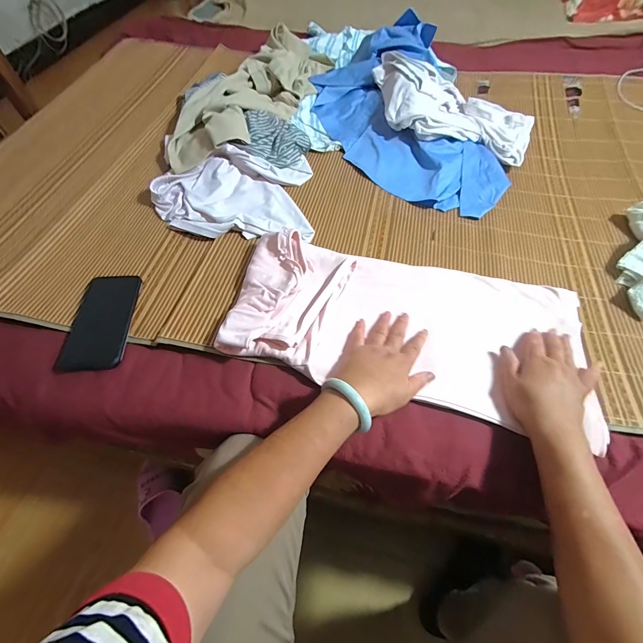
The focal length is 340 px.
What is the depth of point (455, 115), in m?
0.721
